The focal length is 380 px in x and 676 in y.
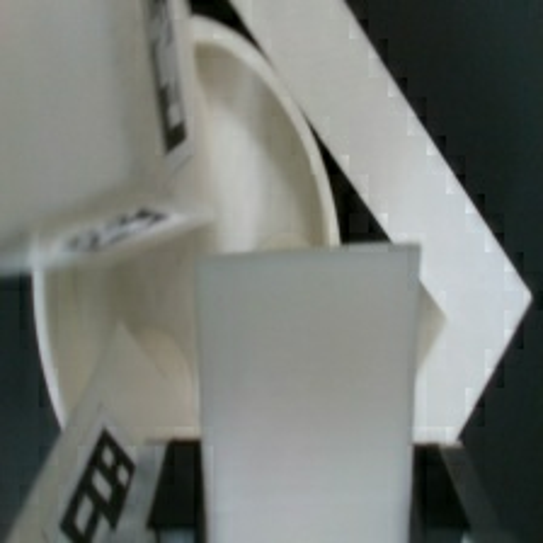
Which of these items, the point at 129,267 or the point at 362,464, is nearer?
the point at 362,464

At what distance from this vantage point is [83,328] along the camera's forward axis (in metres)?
0.155

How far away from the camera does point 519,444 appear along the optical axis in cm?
16.4

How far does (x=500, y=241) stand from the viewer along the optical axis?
15.0 centimetres

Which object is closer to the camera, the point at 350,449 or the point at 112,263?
the point at 350,449

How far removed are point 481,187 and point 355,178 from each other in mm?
61

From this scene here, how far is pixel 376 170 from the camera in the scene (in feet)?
0.386

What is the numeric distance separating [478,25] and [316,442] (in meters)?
0.114

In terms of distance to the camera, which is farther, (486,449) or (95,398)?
(486,449)

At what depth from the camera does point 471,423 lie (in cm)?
16.3

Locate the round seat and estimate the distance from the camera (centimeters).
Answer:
[255,170], 14.1 centimeters

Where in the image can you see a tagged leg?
(86, 110)

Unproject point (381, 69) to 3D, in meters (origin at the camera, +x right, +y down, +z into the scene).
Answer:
(0.031, -0.033, 0.113)

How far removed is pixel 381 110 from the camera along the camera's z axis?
0.376ft

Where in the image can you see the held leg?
(304, 364)

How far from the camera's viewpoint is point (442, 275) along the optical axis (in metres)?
0.123

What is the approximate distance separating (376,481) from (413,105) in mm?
95

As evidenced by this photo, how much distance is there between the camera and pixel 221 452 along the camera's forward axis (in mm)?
74

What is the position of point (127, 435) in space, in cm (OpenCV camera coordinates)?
(-4.7, 3.0, 12.2)

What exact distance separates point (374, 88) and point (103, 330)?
0.117 metres
